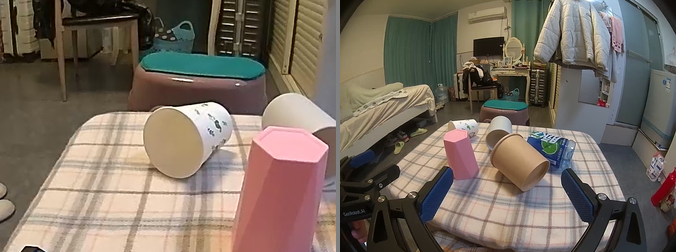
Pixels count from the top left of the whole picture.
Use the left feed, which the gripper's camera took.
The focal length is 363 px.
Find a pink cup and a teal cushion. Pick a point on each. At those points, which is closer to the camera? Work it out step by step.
Pink cup: at (280, 202), depth ≈ 22.9 cm
Teal cushion: at (203, 65), depth ≈ 88.4 cm
Compare the depths: 22.9 < 88.4
Closer to the camera: pink cup
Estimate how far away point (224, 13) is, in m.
2.29
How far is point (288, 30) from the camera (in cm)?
199.6
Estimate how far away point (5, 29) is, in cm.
242.7
